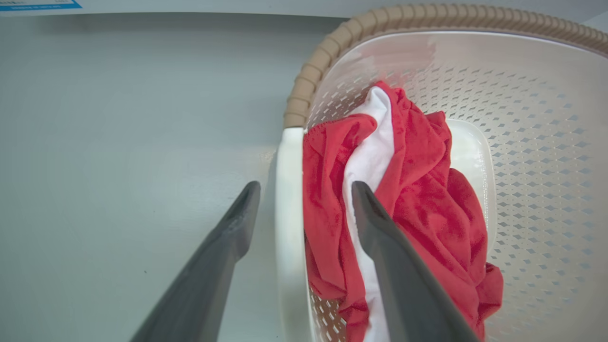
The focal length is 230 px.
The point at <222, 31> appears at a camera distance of 0.218 m.
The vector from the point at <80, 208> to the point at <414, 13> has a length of 0.286 m.
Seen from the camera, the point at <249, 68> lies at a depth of 0.226 m.
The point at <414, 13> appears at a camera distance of 0.108 m.
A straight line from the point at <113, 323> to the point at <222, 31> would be 0.291 m long.
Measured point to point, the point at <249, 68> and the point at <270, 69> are 0.021 m apart.
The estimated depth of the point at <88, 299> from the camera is 0.195 m.
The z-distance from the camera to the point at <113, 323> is 0.198 m.
